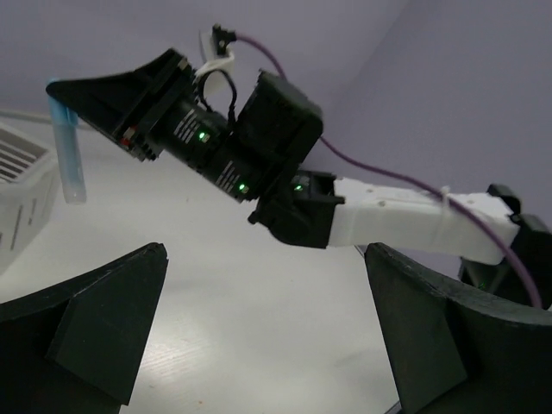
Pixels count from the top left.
Operator: Depth reading at pixel 179,314? Measure in meters.
Robot: Pixel 179,314 is at a depth of 0.497 meters.
Operator: I need to know which of pixel 347,98 and pixel 364,271 is farther from the camera.
Robot: Of pixel 347,98 and pixel 364,271, the more remote from the camera is pixel 347,98.
Operator: How far does pixel 320,113 lie from the point of view of this shot? Measure in meters.
Robot: Relative to the camera, pixel 320,113 sits at a depth of 0.297 meters.
Operator: How far away from the viewer does pixel 293,43 sit? Measure in meters.
Robot: The distance from the camera to pixel 293,43 is 0.813 meters.
Operator: Estimate depth: pixel 473,387. Measure in meters.
Robot: The depth at pixel 473,387 is 0.071 meters.
Operator: camera to pixel 415,289 distance pls
Measure in meters.
Robot: Relative to the camera, pixel 415,289 sits at a depth of 0.098 meters.
Operator: How far are pixel 473,387 and pixel 347,98 from each other? Measure in meters.
Robot: The real-world distance between pixel 473,387 and pixel 347,98 is approximately 1.041 meters.
Operator: how far apart pixel 364,271 and pixel 320,113
Measure in meters.
Robot: A straight line from pixel 364,271 to pixel 320,113 would be 0.639 meters long.
